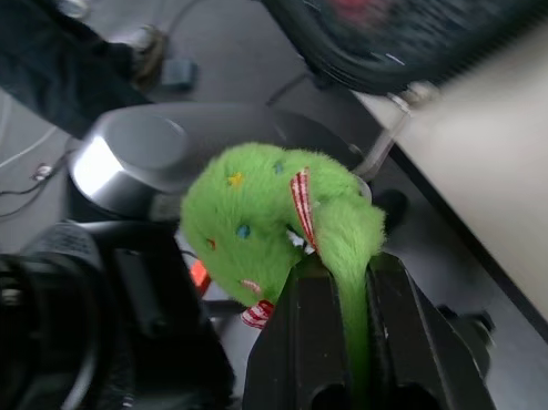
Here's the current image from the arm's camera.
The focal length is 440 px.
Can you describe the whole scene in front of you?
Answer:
A bright green fuzzy object with small colourful shapes and ribbon-like trim is between dark gripper fingers. Behind it are a rounded grey and black piece of equipment, cables on a grey floor and a pale surface on the right. Part of a person's leg and shoe shows at the upper left.
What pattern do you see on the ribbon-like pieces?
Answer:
Red and white stripes
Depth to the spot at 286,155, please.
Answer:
0.106 m.
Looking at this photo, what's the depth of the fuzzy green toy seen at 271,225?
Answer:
Depth: 0.097 m.
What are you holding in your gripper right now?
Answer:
A fuzzy green toy
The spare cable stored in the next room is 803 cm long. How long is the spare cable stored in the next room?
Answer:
803 cm
